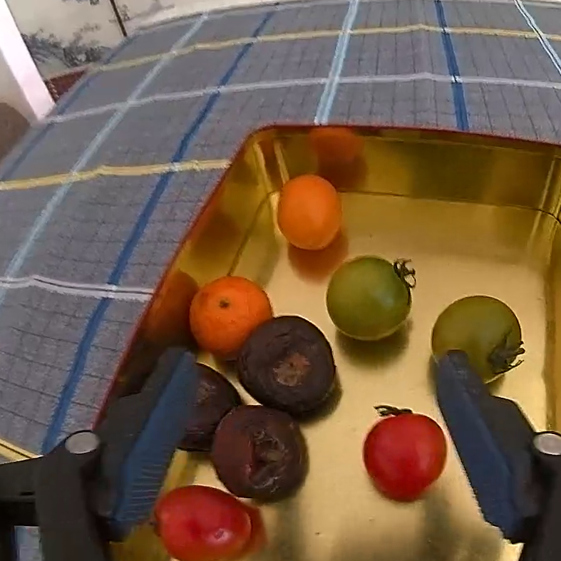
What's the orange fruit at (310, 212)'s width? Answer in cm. roughly 3.2 centimeters
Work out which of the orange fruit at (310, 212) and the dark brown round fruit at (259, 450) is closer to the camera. the dark brown round fruit
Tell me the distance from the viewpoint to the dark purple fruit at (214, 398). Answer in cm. roughly 16.2 centimeters
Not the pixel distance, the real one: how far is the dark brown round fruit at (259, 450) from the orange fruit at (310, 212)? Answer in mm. roughly 115 millimeters
